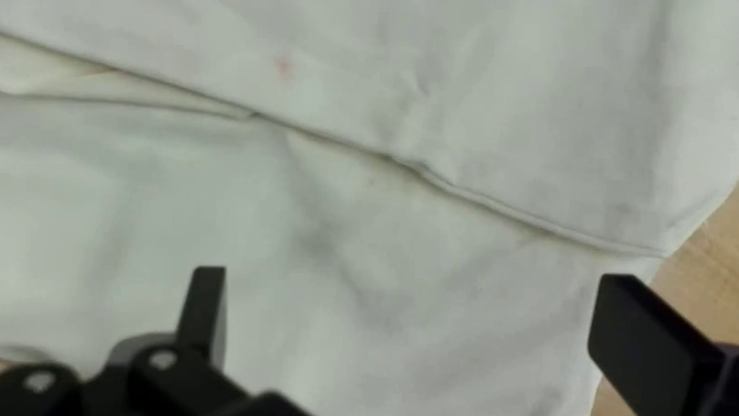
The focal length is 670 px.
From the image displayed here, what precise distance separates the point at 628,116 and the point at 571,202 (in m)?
0.045

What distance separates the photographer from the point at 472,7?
262 millimetres

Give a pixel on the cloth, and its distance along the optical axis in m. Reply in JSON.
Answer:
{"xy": [253, 232], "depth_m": 0.239}

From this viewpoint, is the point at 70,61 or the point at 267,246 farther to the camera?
the point at 267,246

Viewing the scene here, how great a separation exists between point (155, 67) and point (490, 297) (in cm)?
15.4

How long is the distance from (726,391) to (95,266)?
18.1 cm

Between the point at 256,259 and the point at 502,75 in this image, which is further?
the point at 502,75

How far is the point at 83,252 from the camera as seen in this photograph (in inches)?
8.49

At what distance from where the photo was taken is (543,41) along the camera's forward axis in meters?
0.278

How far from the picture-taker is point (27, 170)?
0.205 meters

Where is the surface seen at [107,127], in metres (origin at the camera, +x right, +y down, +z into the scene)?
(-0.086, -0.026, 0.213)

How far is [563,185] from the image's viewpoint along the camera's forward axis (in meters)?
0.279

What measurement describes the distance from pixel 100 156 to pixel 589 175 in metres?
0.190

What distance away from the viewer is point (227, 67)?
222 mm

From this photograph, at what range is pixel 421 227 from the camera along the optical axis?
26.2 centimetres

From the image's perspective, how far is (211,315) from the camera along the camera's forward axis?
126 mm

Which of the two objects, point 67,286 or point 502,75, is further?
point 502,75

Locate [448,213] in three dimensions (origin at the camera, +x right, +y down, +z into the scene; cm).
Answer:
(3.0, 0.2, 26.5)
